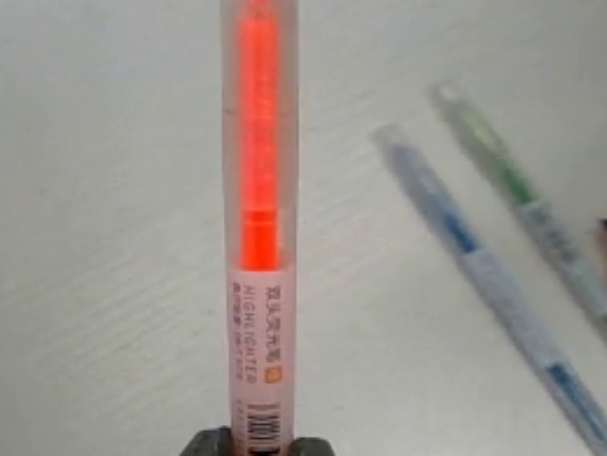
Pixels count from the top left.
how much deeper in the frame is pixel [330, 218] than the thin orange-red pen seen at [260, 136]
Reply in plain English.
Roughly 206 millimeters.

Need the farther of pixel [271, 148] and pixel [143, 284] from the camera. Reply in plain English.
It's pixel [143, 284].

Find out if pixel [379, 415] is farther than 530 millimeters from the camera
Answer yes or no.
no

Can you tell how far pixel [370, 342] is from the camera? Reply in plain English.
It's 319 millimeters away.

please estimate depth for pixel [36, 76]
Reply in plain English.
324 millimeters.

What's the camera's distance to pixel [75, 225]? Reply in plain English.
Approximately 315 millimeters.

Please determine how far apart pixel [36, 76] and the thin orange-red pen seen at [260, 136] are. Reply in plain English.
I'd say 224 millimeters.

